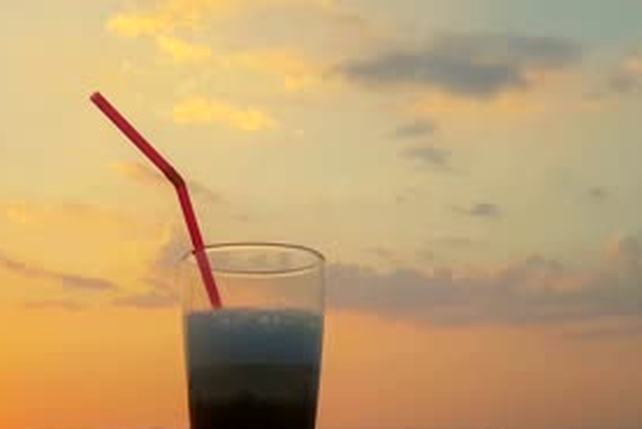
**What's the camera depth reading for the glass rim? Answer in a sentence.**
Along the camera's viewing axis, the glass rim is 38.1 inches out.

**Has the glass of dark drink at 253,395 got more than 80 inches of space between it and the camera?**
no

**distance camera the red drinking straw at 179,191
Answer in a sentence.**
Along the camera's viewing axis, the red drinking straw at 179,191 is 39.3 inches out.

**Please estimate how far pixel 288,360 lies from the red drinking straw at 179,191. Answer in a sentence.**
In the real scene, pixel 288,360 and the red drinking straw at 179,191 are separated by 4.0 inches, point to point.

